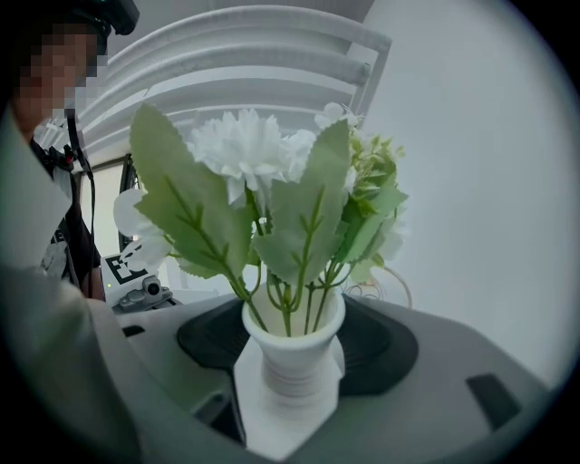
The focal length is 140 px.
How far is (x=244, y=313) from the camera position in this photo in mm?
72

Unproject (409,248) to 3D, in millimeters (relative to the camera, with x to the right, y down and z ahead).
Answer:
(312, 49, 301)

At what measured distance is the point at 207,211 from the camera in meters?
0.05

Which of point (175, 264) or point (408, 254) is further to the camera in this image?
point (175, 264)

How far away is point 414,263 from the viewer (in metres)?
0.28

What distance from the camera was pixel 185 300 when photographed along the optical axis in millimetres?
586

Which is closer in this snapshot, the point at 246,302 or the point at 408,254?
the point at 246,302

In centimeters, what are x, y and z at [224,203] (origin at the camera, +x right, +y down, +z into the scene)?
(-2.8, -1.1, 5.2)

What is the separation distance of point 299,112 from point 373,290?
0.96 m

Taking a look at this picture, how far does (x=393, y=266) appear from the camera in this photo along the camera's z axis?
1.092 feet

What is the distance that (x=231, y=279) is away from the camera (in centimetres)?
6.6

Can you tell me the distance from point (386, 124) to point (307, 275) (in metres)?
0.60

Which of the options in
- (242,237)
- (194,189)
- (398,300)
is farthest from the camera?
(398,300)

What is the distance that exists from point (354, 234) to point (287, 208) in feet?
0.12

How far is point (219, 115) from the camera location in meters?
0.64

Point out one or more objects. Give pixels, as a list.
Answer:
- white vase [294, 349]

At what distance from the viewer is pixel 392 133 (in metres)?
0.34

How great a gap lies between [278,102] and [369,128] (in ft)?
1.89
